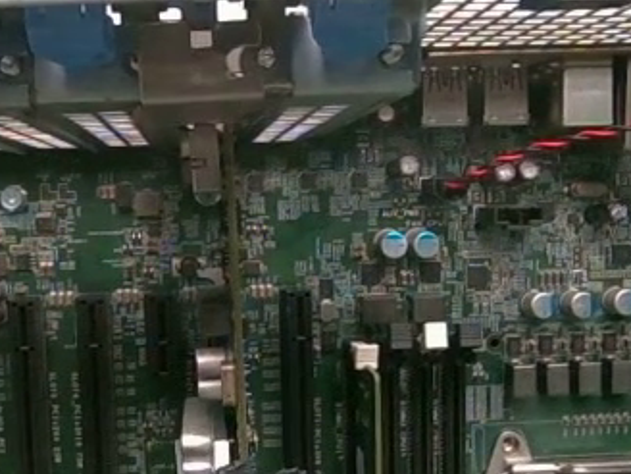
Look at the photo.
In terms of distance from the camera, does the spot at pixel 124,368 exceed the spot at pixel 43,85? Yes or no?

yes

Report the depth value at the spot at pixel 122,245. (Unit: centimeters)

It's roughly 22.4 centimetres from the lens.

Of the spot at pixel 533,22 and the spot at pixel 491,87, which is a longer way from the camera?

I think the spot at pixel 491,87.

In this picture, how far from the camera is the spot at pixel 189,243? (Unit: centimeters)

Roughly 22.7 centimetres.

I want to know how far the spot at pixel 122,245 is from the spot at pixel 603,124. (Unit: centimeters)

My estimate is 14.0 centimetres.

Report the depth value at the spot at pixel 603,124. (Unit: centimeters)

It's about 21.7 centimetres away.

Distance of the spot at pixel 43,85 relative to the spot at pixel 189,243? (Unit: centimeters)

The distance is about 11.5 centimetres.

